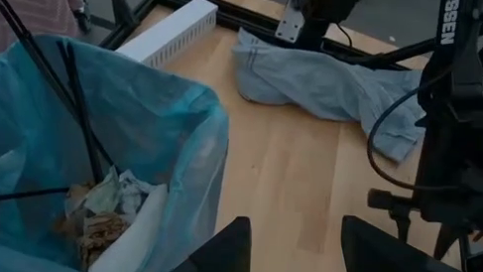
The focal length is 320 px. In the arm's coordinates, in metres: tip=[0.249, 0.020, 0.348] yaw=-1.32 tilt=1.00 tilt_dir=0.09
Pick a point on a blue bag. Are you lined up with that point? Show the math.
Blue bag: pixel (11, 121)
Where the gripper would land if lowered vertically: below the picture
Error right in the picture ≈ -0.203 m
Error up in the picture ≈ 0.146 m
Picture right, in the arm's axes = (cos(yaw), sin(yaw)) = (cos(-1.32), sin(-1.32)) = (0.248, -0.969)
Picture up, in the arm's axes = (-sin(yaw), cos(yaw)) = (0.969, 0.248)
Move = error right × picture right + error up × picture up = -0.203 × (0.248, -0.969) + 0.146 × (0.969, 0.248) = (0.091, 0.233) m
Target = tip + move = (0.249, 0.020) + (0.091, 0.233) = (0.340, 0.253) m
Distance to move = √(0.091² + 0.233²) = 0.250 m
Lined up (within 0.02 m)? 0.250 ≥ 0.02, so no
